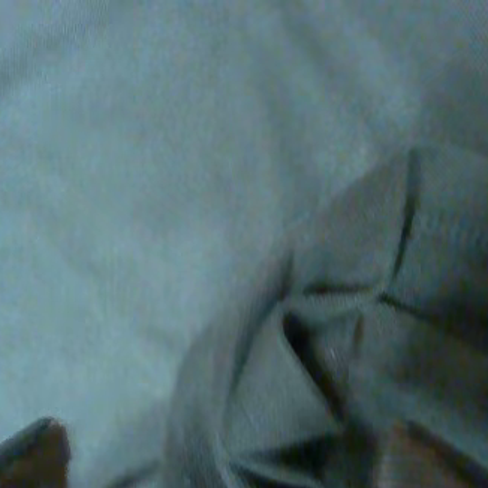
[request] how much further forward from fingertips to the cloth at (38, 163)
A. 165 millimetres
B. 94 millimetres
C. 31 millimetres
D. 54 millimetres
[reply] B
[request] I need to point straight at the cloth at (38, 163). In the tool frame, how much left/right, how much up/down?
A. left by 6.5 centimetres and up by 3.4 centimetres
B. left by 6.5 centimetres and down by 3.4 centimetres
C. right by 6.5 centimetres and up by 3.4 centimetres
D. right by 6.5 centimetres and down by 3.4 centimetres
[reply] A
